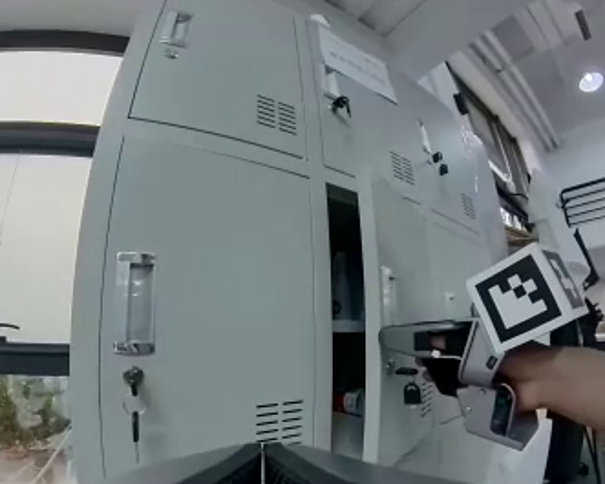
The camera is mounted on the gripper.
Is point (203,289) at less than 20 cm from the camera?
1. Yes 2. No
2
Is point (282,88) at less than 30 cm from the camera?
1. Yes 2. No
2
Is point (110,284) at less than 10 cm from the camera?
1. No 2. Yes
1
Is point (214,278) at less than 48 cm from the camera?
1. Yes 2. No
1
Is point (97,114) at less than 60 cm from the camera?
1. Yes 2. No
2
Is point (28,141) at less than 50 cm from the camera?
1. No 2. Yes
1
